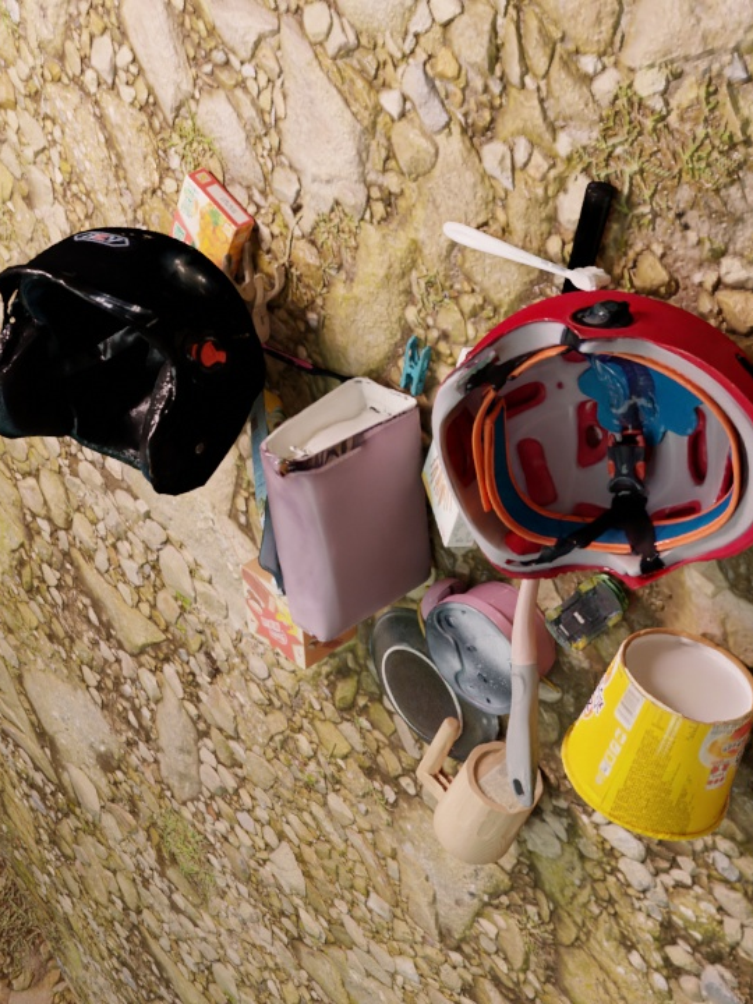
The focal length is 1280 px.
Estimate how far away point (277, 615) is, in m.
1.320
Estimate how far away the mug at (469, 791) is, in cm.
126.6
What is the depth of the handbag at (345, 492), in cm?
115.6
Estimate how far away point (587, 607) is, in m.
1.043
